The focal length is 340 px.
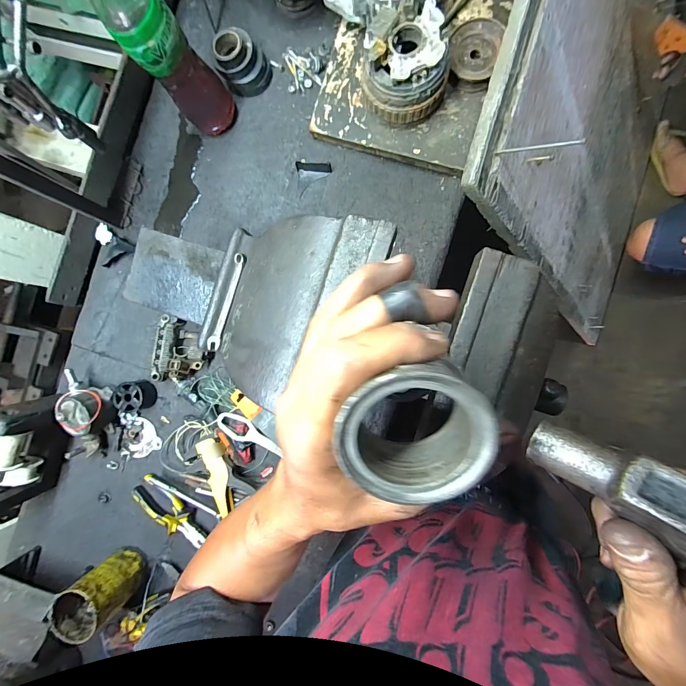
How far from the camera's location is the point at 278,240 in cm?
33.1

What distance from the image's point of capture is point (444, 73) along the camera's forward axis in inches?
18.48

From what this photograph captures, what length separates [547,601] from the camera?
0.912 feet

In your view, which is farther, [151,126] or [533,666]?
[151,126]

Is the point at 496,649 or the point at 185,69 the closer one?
the point at 496,649

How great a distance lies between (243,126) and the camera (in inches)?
23.67

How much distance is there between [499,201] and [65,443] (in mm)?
820

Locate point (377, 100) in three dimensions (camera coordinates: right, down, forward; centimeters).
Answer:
(5.1, -35.6, 49.8)

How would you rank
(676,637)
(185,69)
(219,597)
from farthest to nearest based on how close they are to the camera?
(185,69) > (219,597) > (676,637)

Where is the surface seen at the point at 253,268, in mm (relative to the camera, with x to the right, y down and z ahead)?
(-97, -81, 368)

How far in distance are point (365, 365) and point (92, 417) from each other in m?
0.61

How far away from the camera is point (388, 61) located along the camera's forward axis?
0.46 meters

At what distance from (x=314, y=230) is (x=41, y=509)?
0.73m

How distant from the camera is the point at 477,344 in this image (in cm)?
27.7

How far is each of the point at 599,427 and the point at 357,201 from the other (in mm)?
1333

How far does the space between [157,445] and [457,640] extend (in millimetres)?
558

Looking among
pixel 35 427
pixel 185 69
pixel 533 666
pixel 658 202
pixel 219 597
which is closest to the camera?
pixel 533 666

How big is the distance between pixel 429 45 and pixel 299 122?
23.6 cm

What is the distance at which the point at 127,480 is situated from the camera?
0.61 m

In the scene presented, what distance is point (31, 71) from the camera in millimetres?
1100

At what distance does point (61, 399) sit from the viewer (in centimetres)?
56.0

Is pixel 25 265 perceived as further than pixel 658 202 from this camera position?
No

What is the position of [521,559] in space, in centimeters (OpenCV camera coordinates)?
(15.8, 19.2, 30.1)
